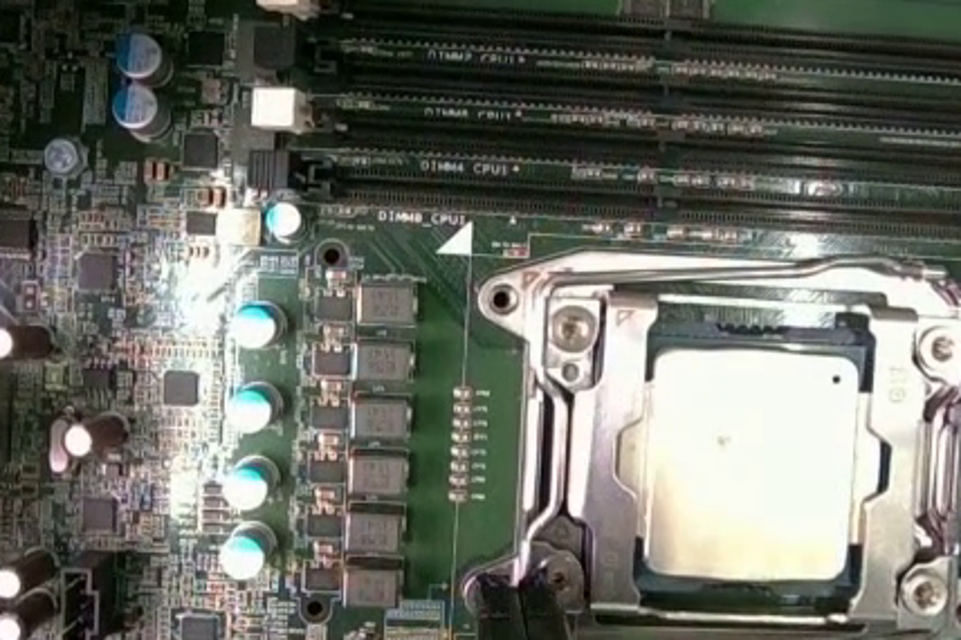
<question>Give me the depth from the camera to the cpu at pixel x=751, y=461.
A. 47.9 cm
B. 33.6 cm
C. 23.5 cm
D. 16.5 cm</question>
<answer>D</answer>
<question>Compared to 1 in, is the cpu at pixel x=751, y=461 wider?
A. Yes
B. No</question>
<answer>A</answer>
